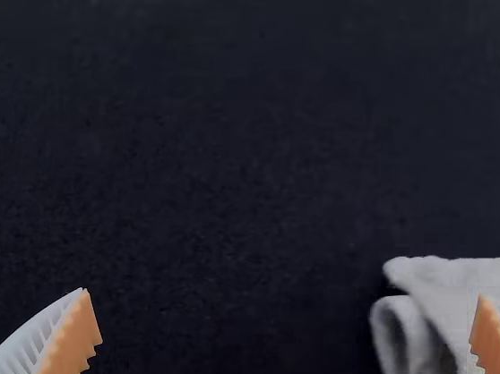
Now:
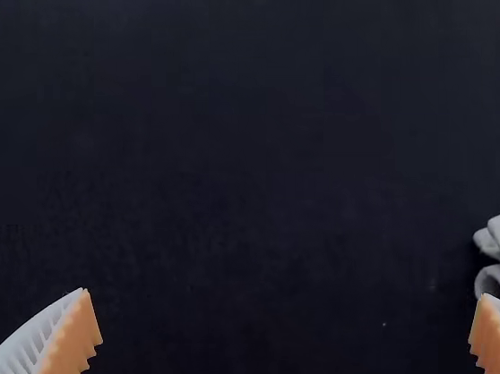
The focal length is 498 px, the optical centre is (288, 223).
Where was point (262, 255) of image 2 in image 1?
[275, 269]
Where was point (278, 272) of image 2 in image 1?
[290, 287]
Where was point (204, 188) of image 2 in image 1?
[216, 198]
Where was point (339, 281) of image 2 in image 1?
[350, 297]
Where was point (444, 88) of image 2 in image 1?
[457, 94]
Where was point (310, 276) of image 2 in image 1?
[322, 292]
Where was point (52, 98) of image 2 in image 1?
[59, 99]
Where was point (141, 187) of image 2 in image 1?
[152, 196]
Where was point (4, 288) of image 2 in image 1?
[14, 300]
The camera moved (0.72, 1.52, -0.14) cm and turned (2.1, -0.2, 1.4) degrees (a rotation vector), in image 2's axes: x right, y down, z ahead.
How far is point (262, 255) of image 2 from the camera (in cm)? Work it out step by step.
Match in image 1: (275, 269)
Lens distortion: small
With the camera's turn undone = (275, 269) rotated by (-2.1, 0.2, -1.4) degrees = (278, 288)
Disparity in y = 288 - 255 = 33 px
Pixels from centre = 288 - 223 = 65 px
Depth = (focal length * move down - pixels from centre * move ahead) / disparity = (498 * 1.52 - 65 * (-0.14)) / 33 = (756.96 - (-9.1)) / 33 = 766.06 / 33 = 23.2 cm
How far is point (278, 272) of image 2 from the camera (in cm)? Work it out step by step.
Match in image 1: (290, 287)
Lens distortion: small
With the camera's turn undone = (290, 287) rotated by (-2.1, 0.2, -1.4) degrees = (294, 306)
Disparity in y = 306 - 272 = 34 px
Pixels from centre = 306 - 223 = 83 px
Depth = (focal length * move down - pixels from centre * move ahead) / disparity = (498 * 1.52 - 83 * (-0.14)) / 34 = (756.96 - (-11.62)) / 34 = 768.58 / 34 = 22.6 cm
